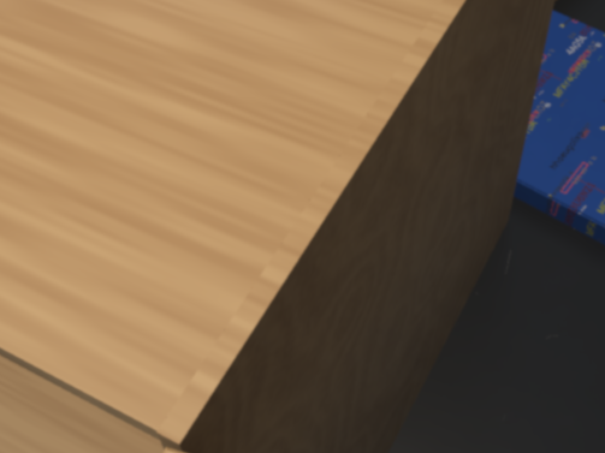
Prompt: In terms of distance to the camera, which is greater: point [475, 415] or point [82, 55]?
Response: Point [475, 415]

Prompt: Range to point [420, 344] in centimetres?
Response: Roughly 44.8cm

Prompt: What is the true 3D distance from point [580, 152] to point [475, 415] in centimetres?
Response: Roughly 17.9cm

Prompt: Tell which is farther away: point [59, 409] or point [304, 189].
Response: Point [59, 409]

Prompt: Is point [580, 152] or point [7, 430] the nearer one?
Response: Point [7, 430]

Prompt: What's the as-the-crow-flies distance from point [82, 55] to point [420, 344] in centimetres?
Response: Roughly 23.1cm

